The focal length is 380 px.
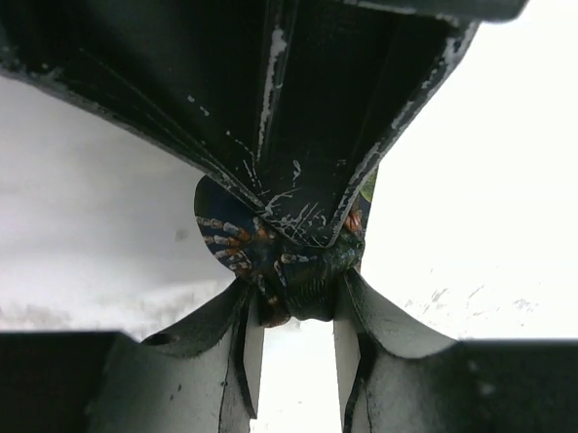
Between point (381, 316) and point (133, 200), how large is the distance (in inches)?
3.78

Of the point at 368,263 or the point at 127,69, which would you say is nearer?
the point at 127,69

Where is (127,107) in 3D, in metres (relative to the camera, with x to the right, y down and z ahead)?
(-0.028, -0.019, 0.066)

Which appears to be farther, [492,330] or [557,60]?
[492,330]

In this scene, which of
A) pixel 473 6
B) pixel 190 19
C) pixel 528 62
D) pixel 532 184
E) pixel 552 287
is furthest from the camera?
pixel 552 287

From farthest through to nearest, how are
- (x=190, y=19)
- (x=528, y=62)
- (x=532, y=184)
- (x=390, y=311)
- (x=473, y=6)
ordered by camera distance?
(x=532, y=184), (x=528, y=62), (x=390, y=311), (x=190, y=19), (x=473, y=6)

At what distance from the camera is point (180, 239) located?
14.8cm

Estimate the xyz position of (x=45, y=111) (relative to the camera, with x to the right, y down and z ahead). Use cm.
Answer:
(-7.5, -3.2, 12.0)

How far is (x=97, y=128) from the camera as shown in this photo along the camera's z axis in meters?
0.12

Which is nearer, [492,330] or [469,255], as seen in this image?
[469,255]

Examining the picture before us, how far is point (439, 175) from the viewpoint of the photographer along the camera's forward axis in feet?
0.48

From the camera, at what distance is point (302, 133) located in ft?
0.25

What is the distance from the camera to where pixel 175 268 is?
0.15 metres

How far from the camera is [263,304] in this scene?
0.384 ft

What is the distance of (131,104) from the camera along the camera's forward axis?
0.220ft

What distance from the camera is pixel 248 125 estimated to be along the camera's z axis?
0.07 m

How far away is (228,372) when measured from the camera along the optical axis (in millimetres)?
62

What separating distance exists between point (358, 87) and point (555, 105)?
11.5 cm

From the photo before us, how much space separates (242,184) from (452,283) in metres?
0.13

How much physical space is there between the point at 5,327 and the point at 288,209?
141 mm

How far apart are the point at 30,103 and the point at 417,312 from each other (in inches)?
6.89

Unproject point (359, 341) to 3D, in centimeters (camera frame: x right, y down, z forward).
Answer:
(1.3, 2.4, 7.2)

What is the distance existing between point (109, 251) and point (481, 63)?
15.0 centimetres
